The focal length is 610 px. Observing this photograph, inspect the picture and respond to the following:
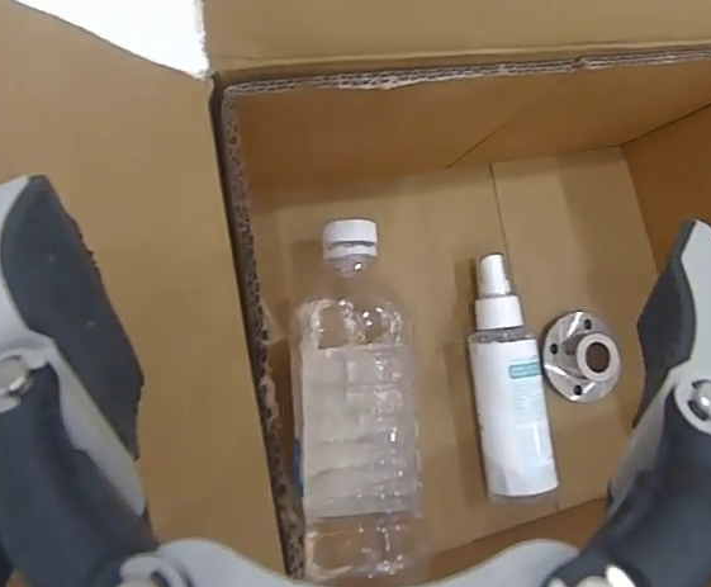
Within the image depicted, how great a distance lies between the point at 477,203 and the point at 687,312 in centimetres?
30.3

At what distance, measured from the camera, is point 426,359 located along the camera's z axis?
0.38 metres

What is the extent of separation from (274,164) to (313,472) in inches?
5.83

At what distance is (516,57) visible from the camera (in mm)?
228

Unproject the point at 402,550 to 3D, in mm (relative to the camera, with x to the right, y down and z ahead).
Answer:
(23, 121, 306)

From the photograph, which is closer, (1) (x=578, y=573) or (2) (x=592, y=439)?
(1) (x=578, y=573)

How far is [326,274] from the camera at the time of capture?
13.18 inches

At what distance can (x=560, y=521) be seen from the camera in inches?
14.54

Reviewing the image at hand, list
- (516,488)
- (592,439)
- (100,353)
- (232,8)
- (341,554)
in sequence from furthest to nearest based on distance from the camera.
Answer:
(592,439)
(516,488)
(341,554)
(232,8)
(100,353)

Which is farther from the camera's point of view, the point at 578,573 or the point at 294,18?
the point at 294,18

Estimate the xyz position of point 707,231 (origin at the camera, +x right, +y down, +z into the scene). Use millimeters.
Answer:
(65, -11, 109)

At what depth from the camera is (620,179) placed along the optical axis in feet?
1.37

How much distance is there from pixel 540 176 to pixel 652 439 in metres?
0.35

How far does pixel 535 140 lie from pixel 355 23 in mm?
187

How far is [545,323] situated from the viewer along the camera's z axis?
1.293 ft

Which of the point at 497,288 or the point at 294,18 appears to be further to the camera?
the point at 497,288

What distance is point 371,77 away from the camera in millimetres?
218

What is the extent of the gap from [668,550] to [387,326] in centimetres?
24.2

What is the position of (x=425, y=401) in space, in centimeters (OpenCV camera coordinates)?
(4.2, 6.3, 37.2)

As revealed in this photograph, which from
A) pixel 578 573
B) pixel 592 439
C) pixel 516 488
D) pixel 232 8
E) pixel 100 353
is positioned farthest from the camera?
pixel 592 439

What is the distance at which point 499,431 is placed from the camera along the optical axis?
349mm

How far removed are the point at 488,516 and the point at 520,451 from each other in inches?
1.98

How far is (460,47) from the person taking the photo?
21.8 centimetres
